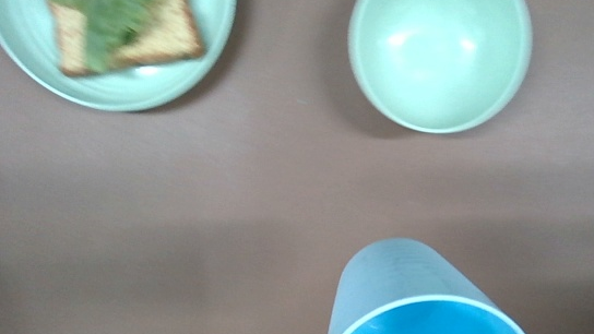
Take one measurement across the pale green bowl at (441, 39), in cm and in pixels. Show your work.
Real size: about 14.0 cm
Opposite edges: (348, 45), (531, 45)
Size in pixels = 531 - 348 = 183 px
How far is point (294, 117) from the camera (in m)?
0.377
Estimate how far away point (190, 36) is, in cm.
34.0
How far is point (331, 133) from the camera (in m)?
0.381
